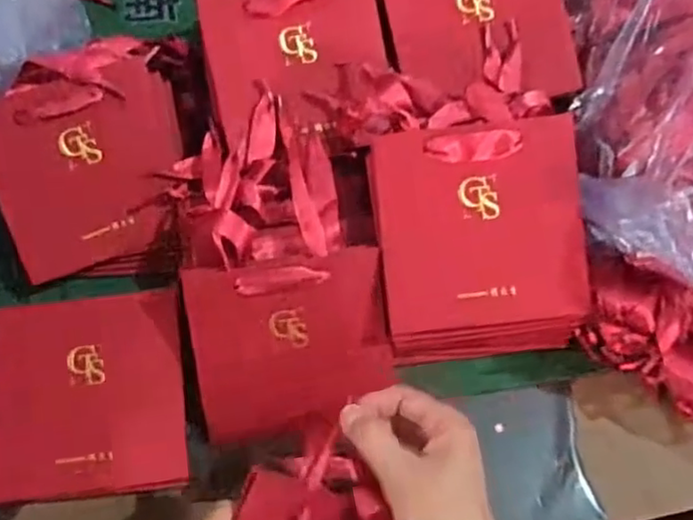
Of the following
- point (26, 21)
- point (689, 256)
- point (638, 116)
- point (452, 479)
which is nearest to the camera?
point (452, 479)

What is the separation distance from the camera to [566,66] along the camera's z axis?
532mm

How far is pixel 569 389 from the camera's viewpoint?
535mm

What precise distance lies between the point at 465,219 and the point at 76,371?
299mm

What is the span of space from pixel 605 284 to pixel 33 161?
0.432 meters

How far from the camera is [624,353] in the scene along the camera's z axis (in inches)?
19.82

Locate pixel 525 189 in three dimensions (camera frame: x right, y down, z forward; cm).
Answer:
(12.3, -4.9, 46.6)

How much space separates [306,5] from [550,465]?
40.4cm

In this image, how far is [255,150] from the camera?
498 millimetres

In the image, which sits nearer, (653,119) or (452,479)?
(452,479)

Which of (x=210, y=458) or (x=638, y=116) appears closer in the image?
(x=210, y=458)

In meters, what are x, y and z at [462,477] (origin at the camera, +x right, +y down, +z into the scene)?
(0.065, 0.124, 0.382)

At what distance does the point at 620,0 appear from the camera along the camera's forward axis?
1.814 ft

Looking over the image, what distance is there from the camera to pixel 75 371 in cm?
45.5

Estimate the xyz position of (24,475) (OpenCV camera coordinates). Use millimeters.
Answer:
(-220, 148, 425)

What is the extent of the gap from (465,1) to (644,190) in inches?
8.20

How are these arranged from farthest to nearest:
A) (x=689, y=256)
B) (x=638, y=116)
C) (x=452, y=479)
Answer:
(x=638, y=116)
(x=689, y=256)
(x=452, y=479)

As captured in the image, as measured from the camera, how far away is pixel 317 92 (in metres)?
0.511

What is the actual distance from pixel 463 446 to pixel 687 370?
188 millimetres

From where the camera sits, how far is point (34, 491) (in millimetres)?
425

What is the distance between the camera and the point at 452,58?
0.529 m

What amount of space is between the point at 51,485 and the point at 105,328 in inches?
4.47

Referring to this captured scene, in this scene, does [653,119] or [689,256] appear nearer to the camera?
[689,256]
